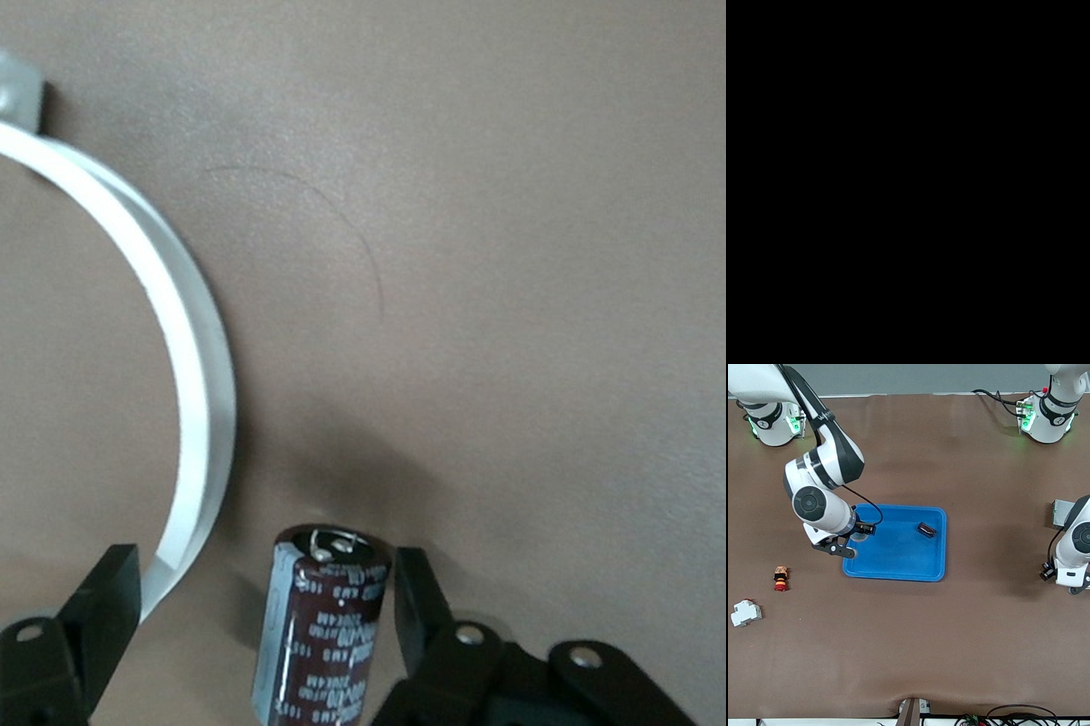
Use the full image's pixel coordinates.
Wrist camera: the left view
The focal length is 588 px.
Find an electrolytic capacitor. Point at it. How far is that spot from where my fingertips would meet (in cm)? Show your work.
Where the fingertips would meet: pixel (265, 590), depth ≈ 16.4 cm
Electrolytic capacitor: pixel (322, 627), depth ≈ 13.7 cm
Ahead = object depth − fingertip depth = 13.7 − 16.4 = -2.7 cm
Right of the fingertips ≈ 1.5 cm
Down from the fingertips ≈ -0.1 cm
Total distance = √(ahead² + right² + down²) = √((-2.7)² + 1.5² + (-0.1)²) = 3.1 cm
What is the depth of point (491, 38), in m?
0.146
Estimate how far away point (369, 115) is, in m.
0.153
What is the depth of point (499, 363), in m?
0.152
